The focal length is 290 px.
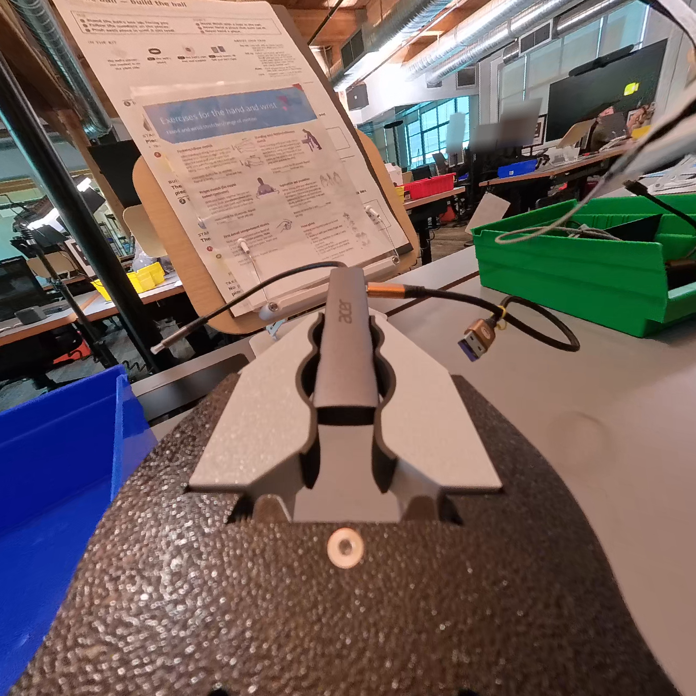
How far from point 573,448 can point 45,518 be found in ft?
1.51

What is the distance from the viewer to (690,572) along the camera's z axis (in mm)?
147

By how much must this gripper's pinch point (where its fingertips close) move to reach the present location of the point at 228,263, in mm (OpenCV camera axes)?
(-141, -85, 192)

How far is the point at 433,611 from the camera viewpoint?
0.04 m

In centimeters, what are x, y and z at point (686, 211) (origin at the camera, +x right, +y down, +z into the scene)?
(45.4, -18.3, 39.2)

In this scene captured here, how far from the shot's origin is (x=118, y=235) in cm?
478.9

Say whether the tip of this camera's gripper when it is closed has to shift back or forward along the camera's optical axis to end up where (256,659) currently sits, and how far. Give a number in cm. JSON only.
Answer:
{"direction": "back", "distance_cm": 11.4}

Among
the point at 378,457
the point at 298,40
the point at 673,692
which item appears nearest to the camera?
the point at 673,692

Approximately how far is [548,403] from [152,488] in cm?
30.0

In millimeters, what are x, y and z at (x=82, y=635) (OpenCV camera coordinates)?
(-39, 42, 43)

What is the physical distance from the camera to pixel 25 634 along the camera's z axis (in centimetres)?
18.9

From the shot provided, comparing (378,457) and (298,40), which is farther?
(298,40)

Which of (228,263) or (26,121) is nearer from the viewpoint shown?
(228,263)

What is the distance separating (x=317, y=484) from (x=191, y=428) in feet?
0.62

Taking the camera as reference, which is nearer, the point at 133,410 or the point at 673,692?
the point at 673,692

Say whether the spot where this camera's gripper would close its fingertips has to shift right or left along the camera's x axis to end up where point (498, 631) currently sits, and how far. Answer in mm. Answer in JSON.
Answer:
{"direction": "right", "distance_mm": 21}

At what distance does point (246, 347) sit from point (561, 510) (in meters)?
0.52

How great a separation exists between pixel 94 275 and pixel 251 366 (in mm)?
2586

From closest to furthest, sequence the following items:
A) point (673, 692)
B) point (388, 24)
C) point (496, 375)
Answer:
point (673, 692) < point (496, 375) < point (388, 24)

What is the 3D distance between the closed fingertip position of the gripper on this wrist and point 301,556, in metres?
0.12

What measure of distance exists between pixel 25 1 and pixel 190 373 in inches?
150.55

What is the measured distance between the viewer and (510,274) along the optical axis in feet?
1.49

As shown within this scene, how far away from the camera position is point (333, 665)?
3.8 centimetres

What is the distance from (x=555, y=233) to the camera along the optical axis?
52.5 centimetres

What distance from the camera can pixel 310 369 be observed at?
0.333 ft

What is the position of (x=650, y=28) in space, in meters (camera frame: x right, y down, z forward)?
(4.652, -4.920, 4.491)

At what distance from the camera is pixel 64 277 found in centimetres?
316.0
